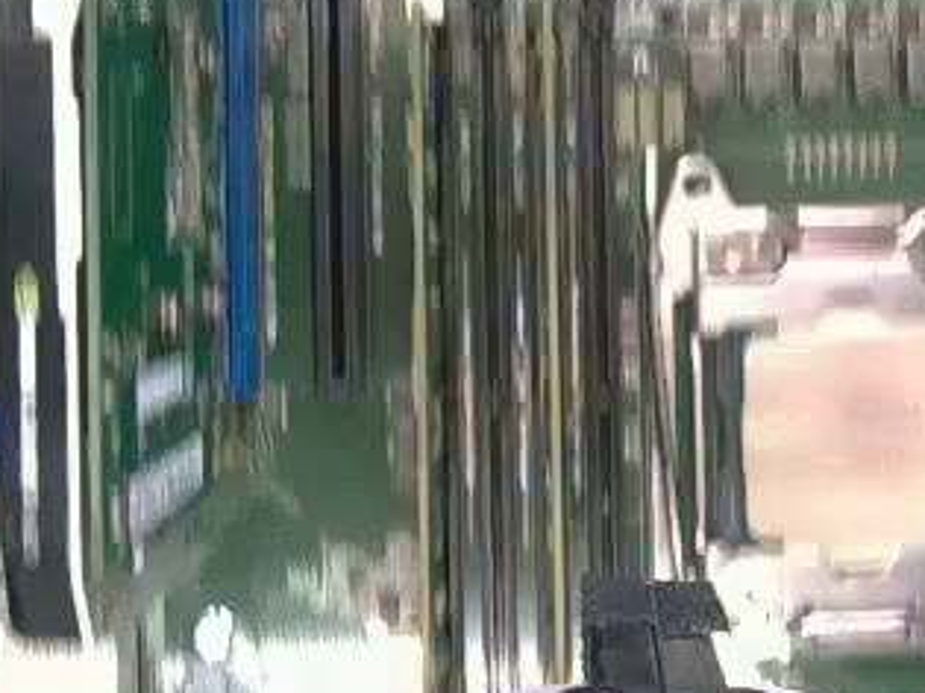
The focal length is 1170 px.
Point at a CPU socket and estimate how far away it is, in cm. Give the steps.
Pixel: (858, 488)
Edge pixels: (858, 207), (858, 653)
Apparent span = 653 − 207 = 446 px
Real span ≈ 8.4 cm
Distance from the camera = focal length × real span / apparent span = 1170 × 8.4 / 446 = 22.0 cm
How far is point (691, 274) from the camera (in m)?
0.22
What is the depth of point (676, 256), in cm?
22.0
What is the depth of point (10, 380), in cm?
15.1
